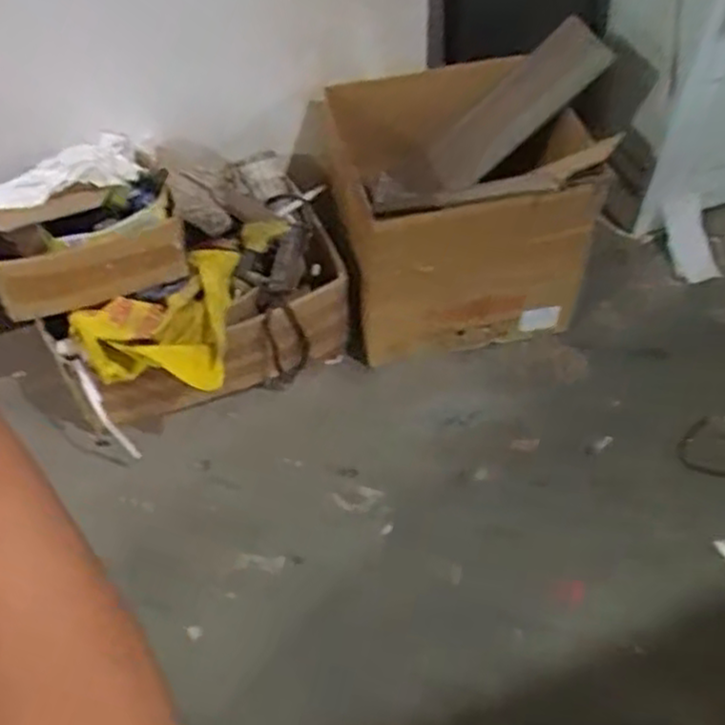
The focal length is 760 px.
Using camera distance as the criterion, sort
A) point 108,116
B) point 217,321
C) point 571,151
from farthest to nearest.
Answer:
point 108,116 → point 571,151 → point 217,321

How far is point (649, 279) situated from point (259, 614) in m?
1.114

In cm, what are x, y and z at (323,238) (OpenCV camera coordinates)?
(-7.2, -22.7, 140.9)

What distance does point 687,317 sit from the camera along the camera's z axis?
1611 mm

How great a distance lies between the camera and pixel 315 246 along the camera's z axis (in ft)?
4.655

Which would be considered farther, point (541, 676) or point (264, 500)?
point (264, 500)

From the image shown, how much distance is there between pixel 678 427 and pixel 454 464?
401mm

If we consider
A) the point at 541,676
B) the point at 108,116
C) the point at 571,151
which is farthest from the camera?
the point at 108,116

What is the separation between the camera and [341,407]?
1.459 m

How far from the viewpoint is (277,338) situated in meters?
1.389

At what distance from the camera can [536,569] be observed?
1290mm

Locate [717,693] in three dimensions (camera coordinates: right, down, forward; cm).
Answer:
(52.5, 48.9, 113.2)

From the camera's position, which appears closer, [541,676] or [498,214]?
[541,676]

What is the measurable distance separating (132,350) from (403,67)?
0.741 m

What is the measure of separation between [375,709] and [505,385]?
0.650 m

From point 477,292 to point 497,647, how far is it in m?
0.623

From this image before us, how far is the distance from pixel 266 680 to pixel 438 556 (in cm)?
35.5

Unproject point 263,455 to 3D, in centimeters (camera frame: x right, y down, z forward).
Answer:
(-18.5, 17.4, 141.2)

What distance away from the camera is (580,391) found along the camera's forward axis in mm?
1450

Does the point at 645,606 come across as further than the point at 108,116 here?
No

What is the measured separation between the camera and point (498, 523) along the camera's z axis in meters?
1.348

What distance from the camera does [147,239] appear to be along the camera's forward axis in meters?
1.200

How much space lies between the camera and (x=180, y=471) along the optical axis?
1418 mm
